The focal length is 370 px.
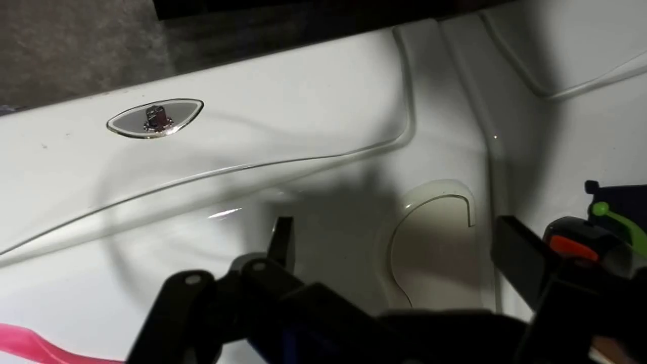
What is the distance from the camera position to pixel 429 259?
453 millimetres

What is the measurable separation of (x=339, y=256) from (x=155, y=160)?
0.718 feet

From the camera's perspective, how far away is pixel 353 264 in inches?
16.96

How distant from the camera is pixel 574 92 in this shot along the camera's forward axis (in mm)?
452

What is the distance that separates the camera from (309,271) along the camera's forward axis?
41.9 cm

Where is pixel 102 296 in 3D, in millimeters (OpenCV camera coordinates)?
(-223, 113, 371)

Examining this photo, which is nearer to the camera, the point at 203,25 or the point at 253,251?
the point at 253,251

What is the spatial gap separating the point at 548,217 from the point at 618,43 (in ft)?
0.747

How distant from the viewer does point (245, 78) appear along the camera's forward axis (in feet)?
1.198

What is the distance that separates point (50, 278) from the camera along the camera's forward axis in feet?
1.162

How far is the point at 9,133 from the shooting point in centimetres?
32.2

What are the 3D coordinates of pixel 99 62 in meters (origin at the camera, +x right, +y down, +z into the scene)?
(-0.625, -0.334, 1.026)

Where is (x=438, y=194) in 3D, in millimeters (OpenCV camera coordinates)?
(133, 12, 435)

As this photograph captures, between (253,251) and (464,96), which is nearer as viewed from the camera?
(253,251)

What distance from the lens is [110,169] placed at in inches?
13.62

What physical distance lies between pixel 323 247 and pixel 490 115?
0.817 ft

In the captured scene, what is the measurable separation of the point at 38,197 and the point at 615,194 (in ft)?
2.193

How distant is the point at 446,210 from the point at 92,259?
381 mm

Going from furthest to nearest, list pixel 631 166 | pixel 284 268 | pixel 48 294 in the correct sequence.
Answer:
1. pixel 631 166
2. pixel 48 294
3. pixel 284 268

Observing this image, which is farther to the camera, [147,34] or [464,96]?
[147,34]

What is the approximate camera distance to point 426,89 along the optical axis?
41.1cm

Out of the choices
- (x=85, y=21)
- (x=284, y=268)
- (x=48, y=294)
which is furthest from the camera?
(x=85, y=21)

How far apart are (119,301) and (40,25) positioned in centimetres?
96.6
